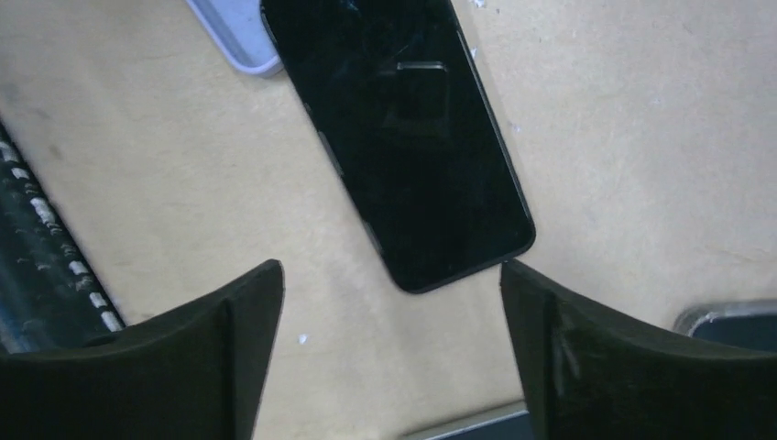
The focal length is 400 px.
Q1. How far does the camera sit from the bare phone located at [376, 57]?
[a] 12.0 cm
[b] 16.9 cm
A1. [b]

Q2. Does the hand's line of travel pass the bare phone located at [376, 57] at a distance of 3 cm or less?
[a] Yes
[b] No
A2. [b]

